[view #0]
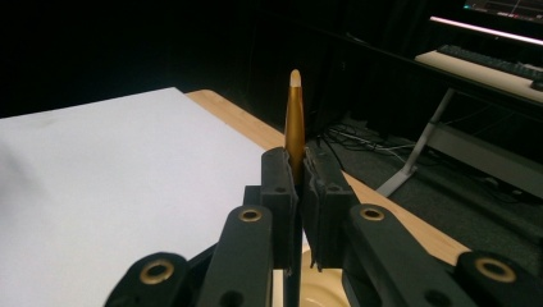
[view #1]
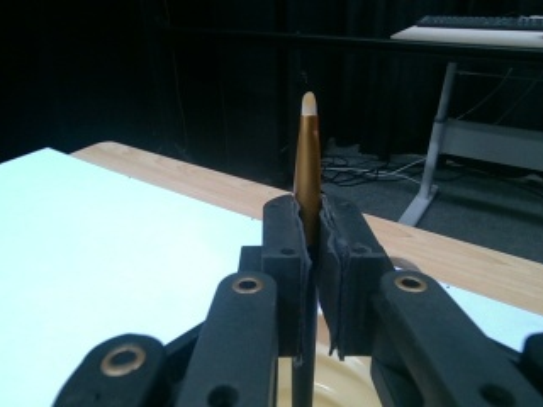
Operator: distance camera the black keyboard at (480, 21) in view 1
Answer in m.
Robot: 1.2
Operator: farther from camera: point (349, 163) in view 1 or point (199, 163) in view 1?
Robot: point (349, 163) in view 1
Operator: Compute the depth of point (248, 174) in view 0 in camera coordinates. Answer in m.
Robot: 0.5
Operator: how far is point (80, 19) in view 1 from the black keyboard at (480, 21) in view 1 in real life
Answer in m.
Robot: 1.3
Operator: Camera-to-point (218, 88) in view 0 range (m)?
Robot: 1.7
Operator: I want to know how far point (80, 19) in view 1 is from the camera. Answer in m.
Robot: 1.2
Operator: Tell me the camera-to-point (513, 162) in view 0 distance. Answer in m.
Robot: 1.4
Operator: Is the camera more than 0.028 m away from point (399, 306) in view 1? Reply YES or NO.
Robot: YES
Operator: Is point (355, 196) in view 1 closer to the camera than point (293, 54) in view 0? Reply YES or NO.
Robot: NO
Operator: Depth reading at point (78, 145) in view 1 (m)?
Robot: 1.3
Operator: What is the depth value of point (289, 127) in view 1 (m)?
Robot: 1.6
